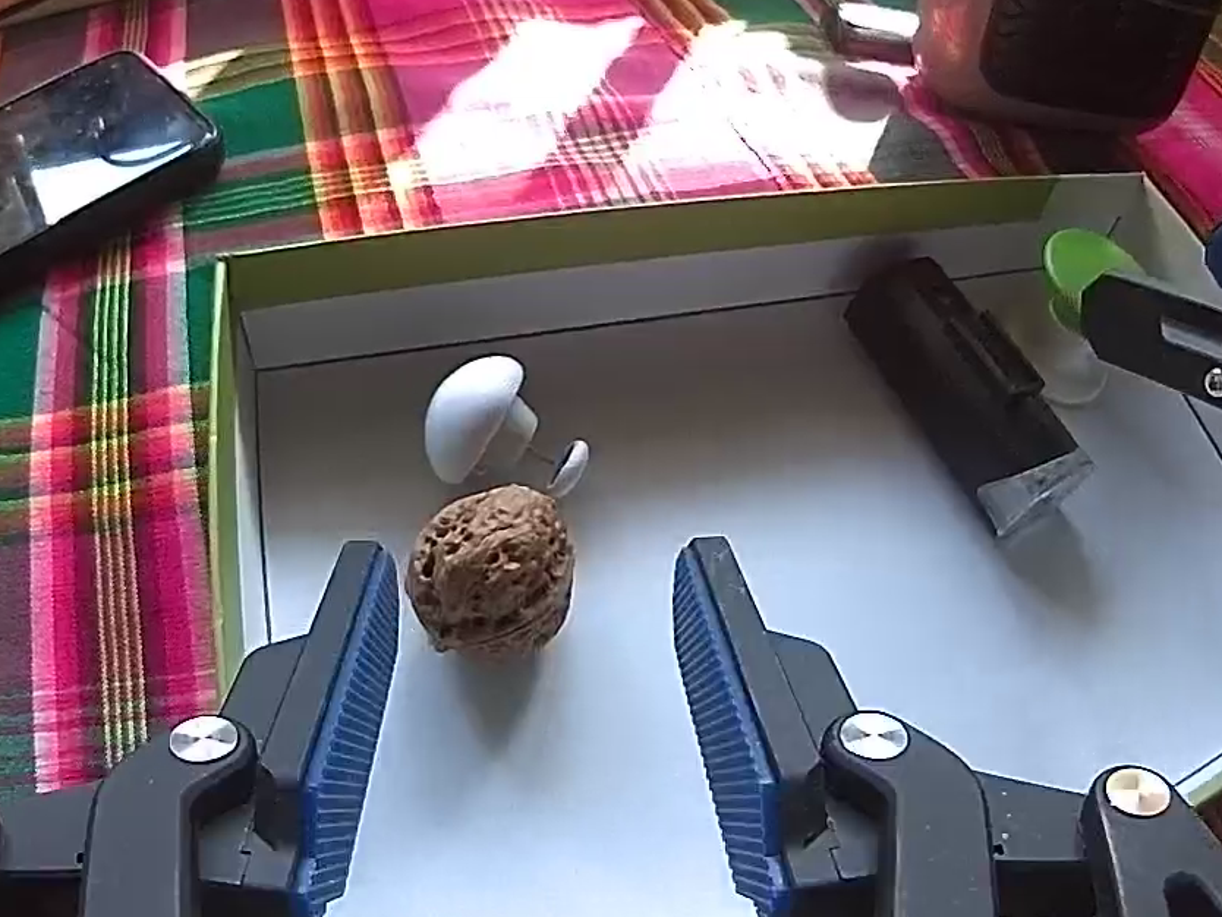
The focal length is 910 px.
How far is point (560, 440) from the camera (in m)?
0.18
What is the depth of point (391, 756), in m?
0.14
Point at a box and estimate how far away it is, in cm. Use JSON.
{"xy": [535, 910], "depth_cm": 12.5}
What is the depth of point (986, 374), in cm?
17.6
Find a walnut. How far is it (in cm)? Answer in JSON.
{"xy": [495, 552], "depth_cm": 13.8}
